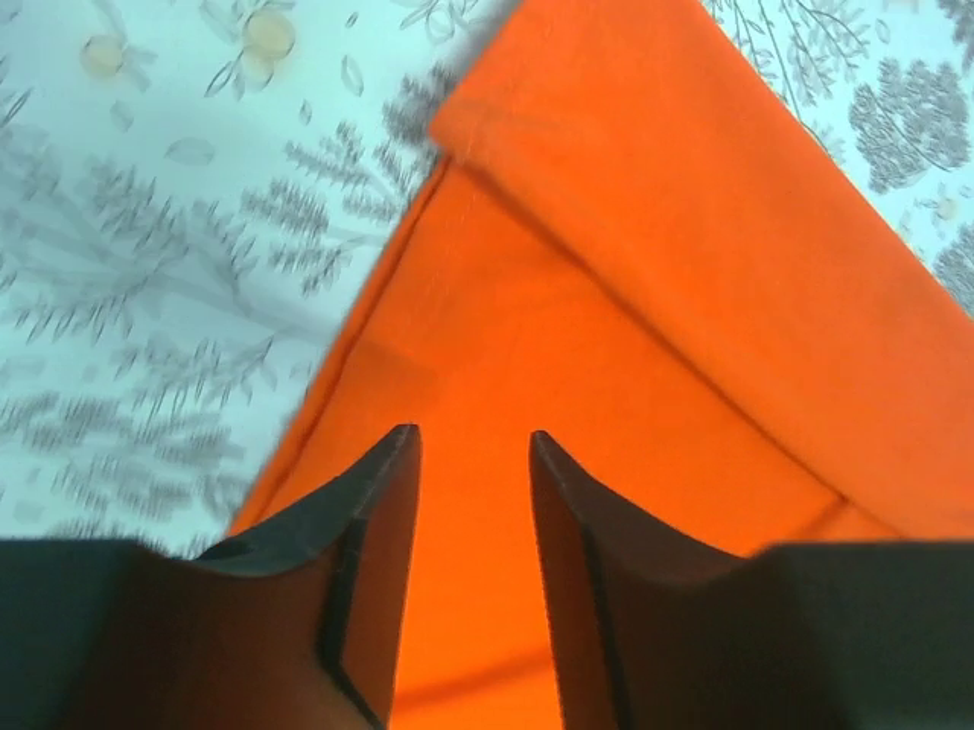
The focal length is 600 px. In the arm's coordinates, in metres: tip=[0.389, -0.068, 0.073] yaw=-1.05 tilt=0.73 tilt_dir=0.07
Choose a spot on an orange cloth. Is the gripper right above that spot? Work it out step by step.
Orange cloth: pixel (633, 266)
Spot straight below the gripper: (409, 386)
Gap right in the image ≈ 0.081 m
Gap up in the image ≈ 0.039 m
Image right, in the arm's axes = (cos(yaw), sin(yaw)) = (cos(-1.05), sin(-1.05)) = (0.498, -0.867)
Image up, in the arm's axes = (-sin(yaw), cos(yaw)) = (0.867, 0.498)
Move = gap right × image right + gap up × image up = 0.081 × (0.498, -0.867) + 0.039 × (0.867, 0.498) = (0.074, -0.051) m
Goal = tip + move = (0.389, -0.068) + (0.074, -0.051) = (0.463, -0.119) m
Length of the move = √(0.074² + (-0.051)²) = 0.090 m
Lined up (within 0.02 m)? 0.090 ≥ 0.02, so no
